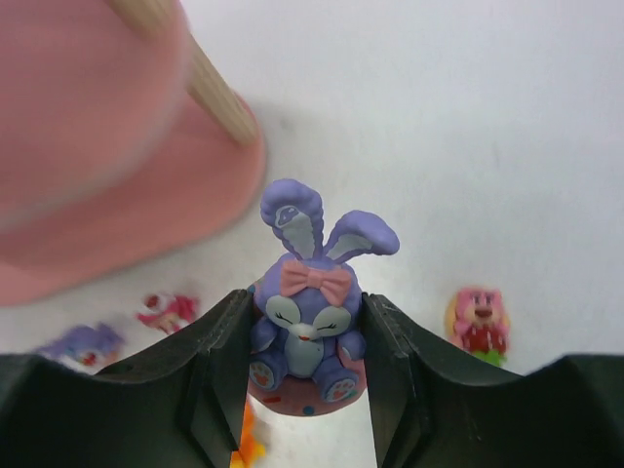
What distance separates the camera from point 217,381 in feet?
0.289

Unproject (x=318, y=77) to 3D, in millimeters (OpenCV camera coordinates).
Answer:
(9, -169, 418)

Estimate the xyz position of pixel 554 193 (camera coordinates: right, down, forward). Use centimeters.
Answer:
(22.8, -3.7, 35.5)

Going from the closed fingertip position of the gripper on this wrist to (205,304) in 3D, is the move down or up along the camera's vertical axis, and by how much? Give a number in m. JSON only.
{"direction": "down", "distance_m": 0.056}

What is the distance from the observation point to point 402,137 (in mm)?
390

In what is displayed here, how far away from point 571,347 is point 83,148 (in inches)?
15.94

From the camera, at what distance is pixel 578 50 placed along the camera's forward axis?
0.373 metres

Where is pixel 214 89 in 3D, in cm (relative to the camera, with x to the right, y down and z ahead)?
(-7.5, -11.3, 30.2)

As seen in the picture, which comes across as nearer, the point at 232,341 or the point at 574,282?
the point at 232,341

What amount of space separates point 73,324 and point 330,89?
38.1 cm

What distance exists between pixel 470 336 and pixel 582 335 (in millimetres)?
112

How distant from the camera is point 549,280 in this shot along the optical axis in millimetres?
343

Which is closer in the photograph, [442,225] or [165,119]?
[165,119]

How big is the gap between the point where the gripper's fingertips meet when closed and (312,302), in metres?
0.018

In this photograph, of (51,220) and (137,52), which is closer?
(137,52)

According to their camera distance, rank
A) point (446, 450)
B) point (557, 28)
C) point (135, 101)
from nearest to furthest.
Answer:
point (446, 450)
point (135, 101)
point (557, 28)

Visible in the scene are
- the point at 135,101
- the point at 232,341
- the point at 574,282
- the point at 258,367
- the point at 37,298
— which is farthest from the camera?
the point at 37,298

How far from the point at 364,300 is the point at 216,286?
287 millimetres

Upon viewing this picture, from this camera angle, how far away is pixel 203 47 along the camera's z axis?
45.0 cm

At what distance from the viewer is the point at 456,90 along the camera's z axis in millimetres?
388

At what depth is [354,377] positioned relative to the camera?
0.451 ft

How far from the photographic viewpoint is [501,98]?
379 mm

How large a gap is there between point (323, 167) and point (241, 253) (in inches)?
4.87

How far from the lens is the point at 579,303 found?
1.100 ft

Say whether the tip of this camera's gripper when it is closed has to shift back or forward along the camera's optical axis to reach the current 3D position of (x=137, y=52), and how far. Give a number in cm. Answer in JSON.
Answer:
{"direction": "forward", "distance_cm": 7.7}

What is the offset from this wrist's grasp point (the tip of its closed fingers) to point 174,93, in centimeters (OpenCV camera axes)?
(-7.7, -10.1, 7.6)

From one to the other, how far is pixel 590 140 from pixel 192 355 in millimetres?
415
